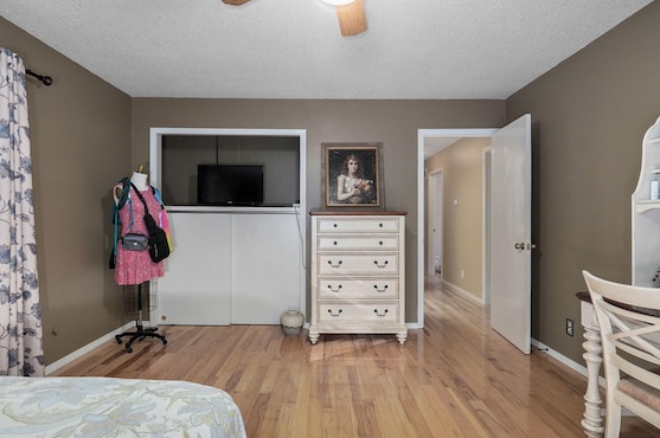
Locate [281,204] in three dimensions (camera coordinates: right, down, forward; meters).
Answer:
(-0.61, -0.18, 4.15)

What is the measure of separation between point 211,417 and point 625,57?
3039 millimetres

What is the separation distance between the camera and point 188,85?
3.21 m

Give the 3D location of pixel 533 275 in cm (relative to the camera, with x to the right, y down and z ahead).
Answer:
(188, 52, 312)

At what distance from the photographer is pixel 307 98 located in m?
3.54

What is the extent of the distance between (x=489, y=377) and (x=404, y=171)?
205 cm

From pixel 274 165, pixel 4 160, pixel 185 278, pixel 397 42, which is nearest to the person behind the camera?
pixel 4 160

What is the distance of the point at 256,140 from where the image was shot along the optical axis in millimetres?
4302

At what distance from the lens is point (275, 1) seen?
1.97m

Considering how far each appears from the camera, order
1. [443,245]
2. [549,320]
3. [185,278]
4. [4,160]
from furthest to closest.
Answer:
[443,245] > [185,278] > [549,320] > [4,160]

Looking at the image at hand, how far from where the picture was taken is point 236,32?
230cm

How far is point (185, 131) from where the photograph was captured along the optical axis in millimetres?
3538

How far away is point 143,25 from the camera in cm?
221

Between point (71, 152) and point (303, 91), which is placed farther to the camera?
point (303, 91)

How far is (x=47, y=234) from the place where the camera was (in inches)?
96.0

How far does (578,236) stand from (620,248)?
1.22 ft

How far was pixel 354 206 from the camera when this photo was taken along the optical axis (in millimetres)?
3551

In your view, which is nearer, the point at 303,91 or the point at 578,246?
the point at 578,246

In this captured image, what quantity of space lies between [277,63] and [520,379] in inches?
121

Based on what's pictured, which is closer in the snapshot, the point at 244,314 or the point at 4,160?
the point at 4,160

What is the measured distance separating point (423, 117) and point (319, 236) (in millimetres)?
1716

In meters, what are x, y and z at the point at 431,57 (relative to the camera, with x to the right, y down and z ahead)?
(0.80, -1.27, 2.65)

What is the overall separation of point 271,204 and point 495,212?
2.53m
